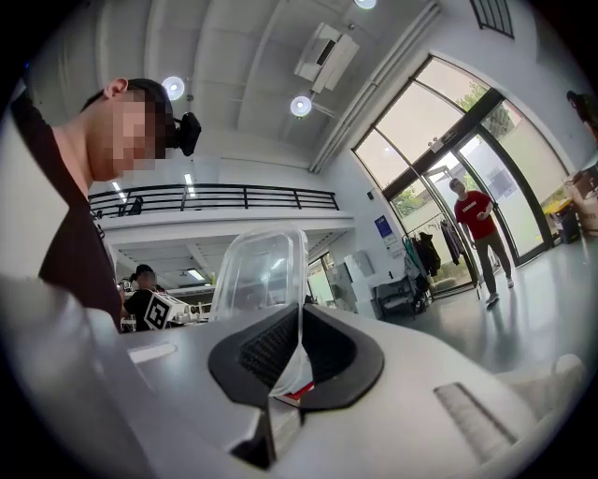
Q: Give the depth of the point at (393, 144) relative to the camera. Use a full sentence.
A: In camera coordinates, the point at (393, 144) has a depth of 262.1 cm.
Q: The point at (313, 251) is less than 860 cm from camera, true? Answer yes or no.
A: Yes.
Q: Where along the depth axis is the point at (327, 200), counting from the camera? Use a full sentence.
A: The point at (327, 200) is at a depth of 396.2 cm.
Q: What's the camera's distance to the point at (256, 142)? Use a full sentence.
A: In this image, the depth of the point at (256, 142) is roughly 382.0 cm.
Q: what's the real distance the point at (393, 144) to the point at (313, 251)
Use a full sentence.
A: The direct distance between the point at (393, 144) and the point at (313, 251) works out to 410.7 cm.
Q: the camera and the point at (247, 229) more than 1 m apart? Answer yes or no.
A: Yes.
